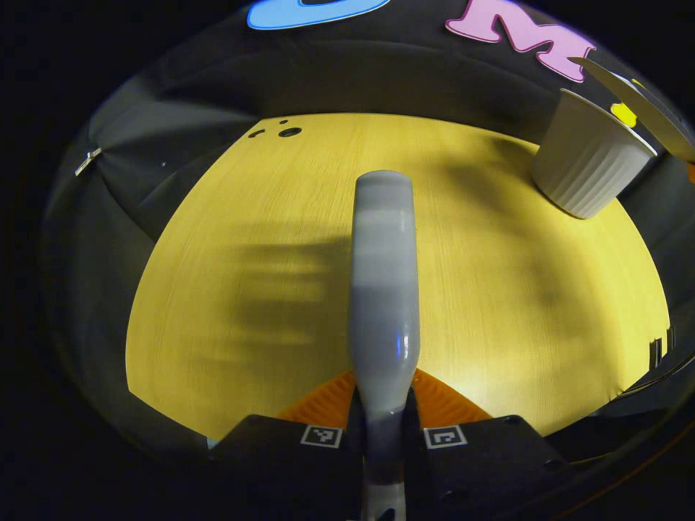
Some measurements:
lens-to-point at [489, 347] distance - 0.163 m.
farther from lens, the point at [308, 407] or the point at [281, 160] - The point at [281, 160].
the grey broom at [384, 289] camera range - 0.099 m.
the point at [394, 406] z distance from camera - 0.085 m.
measured distance the grey broom at [384, 289] to the point at [420, 166] - 0.268 m.
